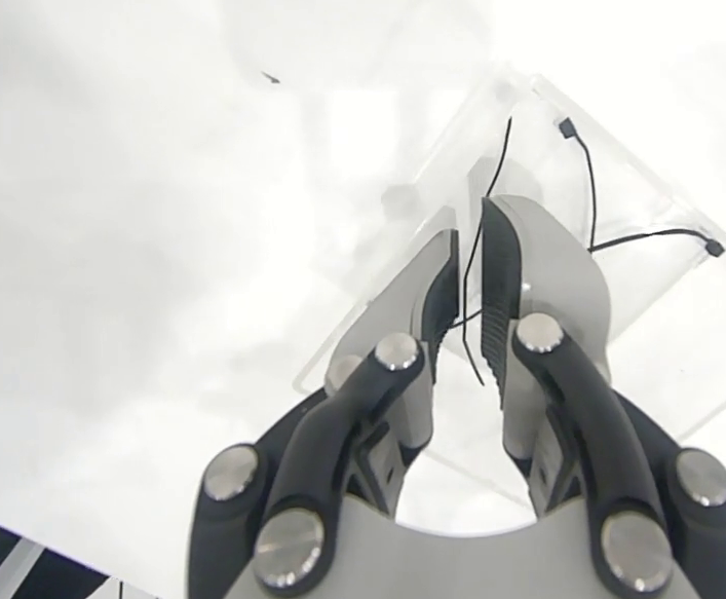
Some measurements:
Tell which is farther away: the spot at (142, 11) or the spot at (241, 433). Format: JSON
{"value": "spot at (241, 433)"}
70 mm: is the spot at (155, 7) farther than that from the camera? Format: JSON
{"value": true}
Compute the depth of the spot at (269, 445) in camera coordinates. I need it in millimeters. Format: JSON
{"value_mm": 88}
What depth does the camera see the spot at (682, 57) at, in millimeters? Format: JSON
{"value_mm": 97}
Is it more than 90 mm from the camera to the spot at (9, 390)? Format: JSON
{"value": true}
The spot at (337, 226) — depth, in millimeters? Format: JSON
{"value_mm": 147}
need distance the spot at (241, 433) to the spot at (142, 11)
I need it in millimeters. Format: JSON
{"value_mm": 151}
